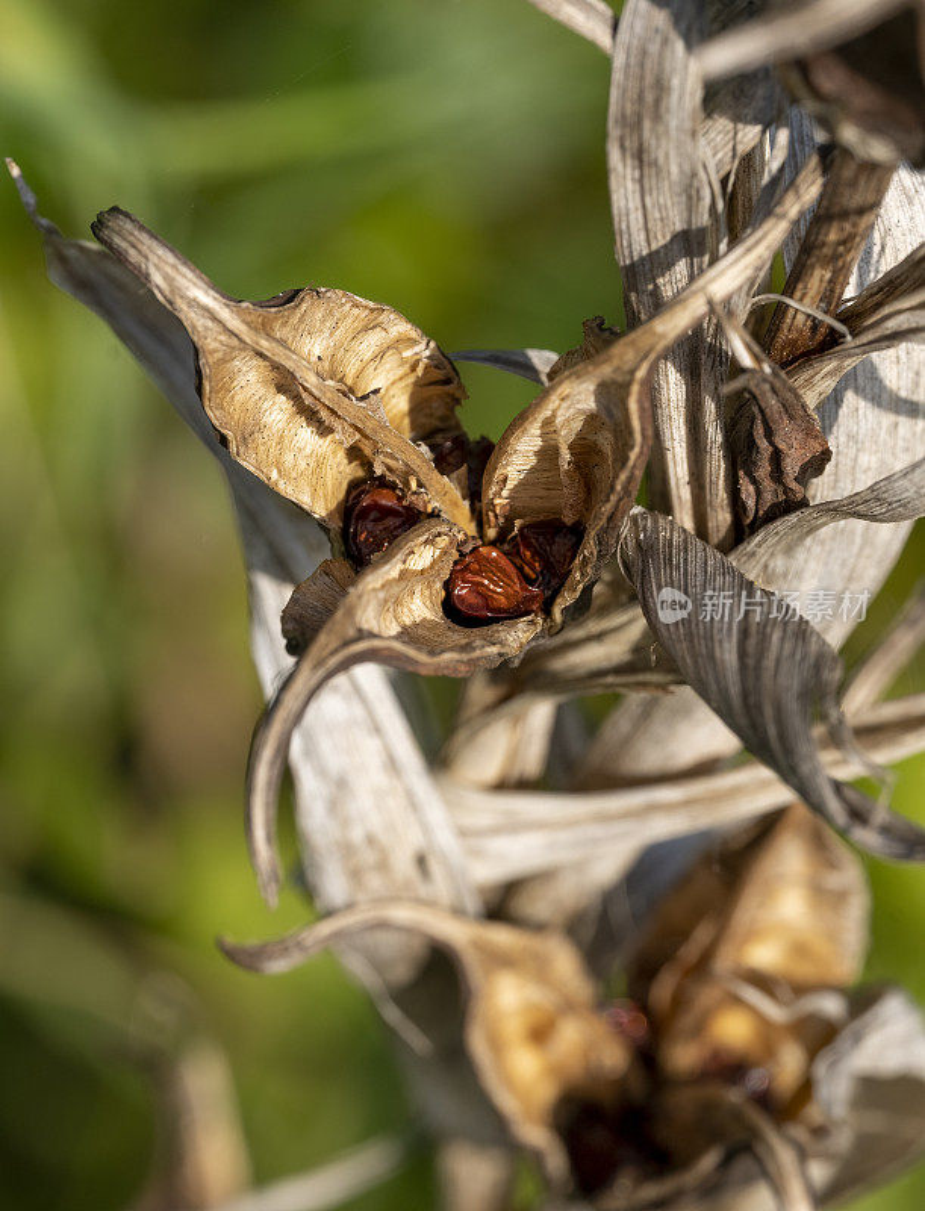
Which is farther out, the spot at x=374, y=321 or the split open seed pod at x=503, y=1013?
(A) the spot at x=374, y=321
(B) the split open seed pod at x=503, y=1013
(B)
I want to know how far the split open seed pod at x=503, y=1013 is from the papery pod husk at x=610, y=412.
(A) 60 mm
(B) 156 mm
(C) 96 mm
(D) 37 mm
(A)
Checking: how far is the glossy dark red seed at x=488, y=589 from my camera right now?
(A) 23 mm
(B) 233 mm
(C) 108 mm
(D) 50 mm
(C)
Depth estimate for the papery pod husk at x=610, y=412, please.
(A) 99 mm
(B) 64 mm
(A)
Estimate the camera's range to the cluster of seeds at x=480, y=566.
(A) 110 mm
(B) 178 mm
(A)
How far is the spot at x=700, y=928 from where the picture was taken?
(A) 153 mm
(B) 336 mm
(A)
